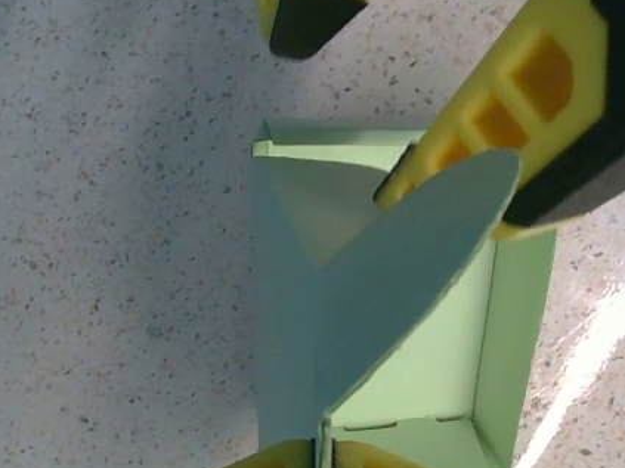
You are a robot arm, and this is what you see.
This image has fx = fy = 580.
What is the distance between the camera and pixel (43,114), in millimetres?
Roughly 288 mm.
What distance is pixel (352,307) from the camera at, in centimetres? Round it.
Maybe 8 cm.
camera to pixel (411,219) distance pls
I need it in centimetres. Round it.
Approximately 9 cm.
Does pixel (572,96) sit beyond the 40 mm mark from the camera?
Yes.
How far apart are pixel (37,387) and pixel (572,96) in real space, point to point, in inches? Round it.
About 12 in, straight-line.
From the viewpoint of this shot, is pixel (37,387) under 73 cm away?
Yes.
